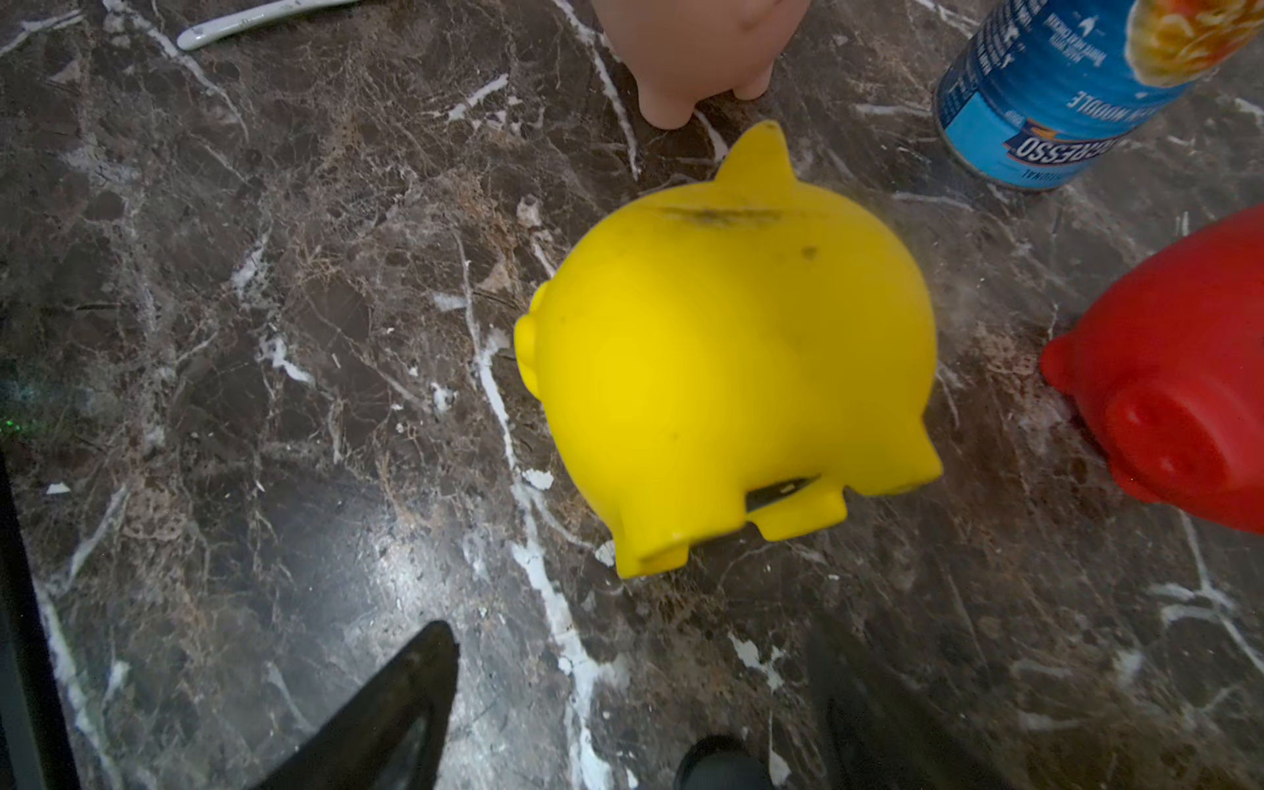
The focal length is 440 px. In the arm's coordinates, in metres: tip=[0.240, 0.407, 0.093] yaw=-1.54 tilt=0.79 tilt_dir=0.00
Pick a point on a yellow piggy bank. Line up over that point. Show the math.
Yellow piggy bank: at (726, 333)
Where the gripper would land: (624, 603)
Gap right in the picture: about 0.020 m
Gap up in the picture: about 0.060 m
Picture right, in the arm's axes = (cos(yaw), sin(yaw)) = (cos(-1.54), sin(-1.54)) = (0.031, -1.000)
Picture up, in the arm's axes = (-sin(yaw), cos(yaw)) = (1.000, 0.031)
Move = gap right * picture right + gap up * picture up = 0.020 * (0.031, -1.000) + 0.060 * (1.000, 0.031) = (0.061, -0.018) m
New position = tip + move = (0.240, 0.407) + (0.061, -0.018) = (0.301, 0.389) m
Length of the move = sqrt(0.061^2 + (-0.018)^2) = 0.064 m
Lined up before the move (within 0.02 m)? 0.064 >= 0.02, so no
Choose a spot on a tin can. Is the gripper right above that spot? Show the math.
Tin can: at (1064, 72)
Where the gripper would land: (624, 603)
Gap right in the picture: about 0.177 m
Gap up in the picture: about 0.194 m
Picture right, in the arm's axes = (cos(yaw), sin(yaw)) = (cos(-1.54), sin(-1.54)) = (0.031, -1.000)
Picture up, in the arm's axes = (-sin(yaw), cos(yaw)) = (1.000, 0.031)
Move = gap right * picture right + gap up * picture up = 0.177 * (0.031, -1.000) + 0.194 * (1.000, 0.031) = (0.199, -0.171) m
New position = tip + move = (0.240, 0.407) + (0.199, -0.171) = (0.439, 0.236) m
Length of the move = sqrt(0.199^2 + (-0.171)^2) = 0.262 m
Lined up (within 0.02 m)? 0.262 >= 0.02, so no
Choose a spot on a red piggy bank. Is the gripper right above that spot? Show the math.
Red piggy bank: at (1139, 374)
Where the gripper would land: (624, 603)
Gap right in the picture: about 0.170 m
Gap up in the picture: about 0.072 m
Picture right, in the arm's axes = (cos(yaw), sin(yaw)) = (cos(-1.54), sin(-1.54)) = (0.031, -1.000)
Picture up, in the arm's axes = (-sin(yaw), cos(yaw)) = (1.000, 0.031)
Move = gap right * picture right + gap up * picture up = 0.170 * (0.031, -1.000) + 0.072 * (1.000, 0.031) = (0.077, -0.168) m
New position = tip + move = (0.240, 0.407) + (0.077, -0.168) = (0.317, 0.239) m
Length of the move = sqrt(0.077^2 + (-0.168)^2) = 0.185 m
Lined up (within 0.02 m)? 0.185 >= 0.02, so no
